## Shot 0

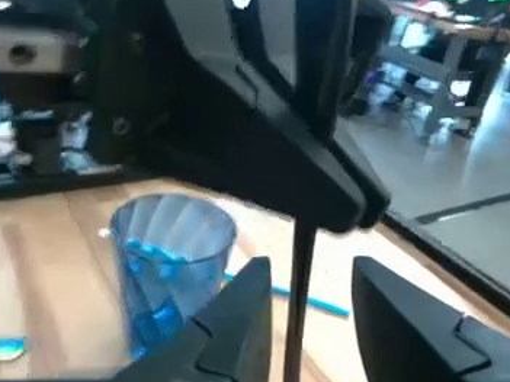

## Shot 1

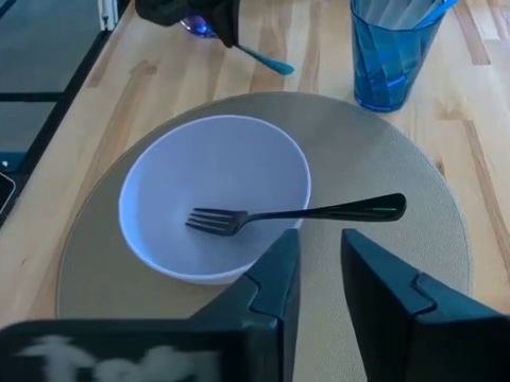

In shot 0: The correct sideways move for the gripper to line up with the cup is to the left.
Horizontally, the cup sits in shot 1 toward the right.
